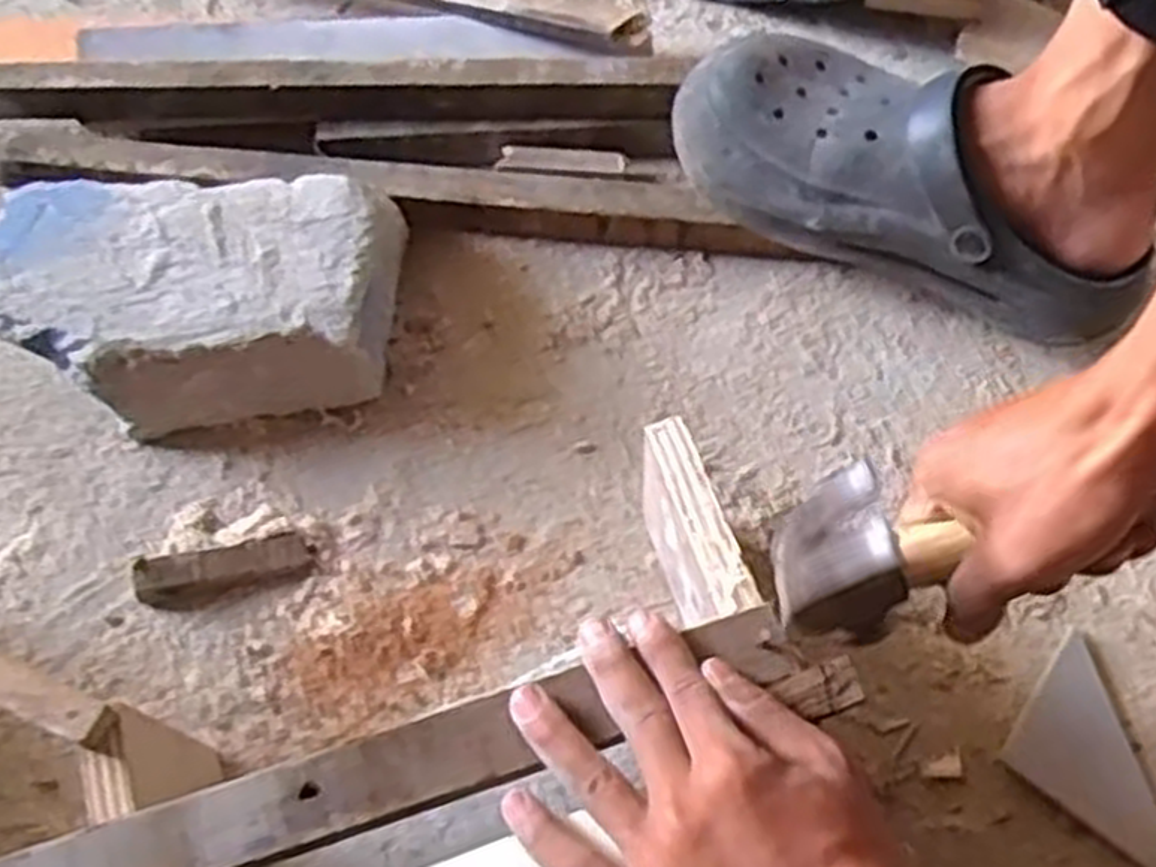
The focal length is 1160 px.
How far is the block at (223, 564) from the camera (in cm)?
60.3
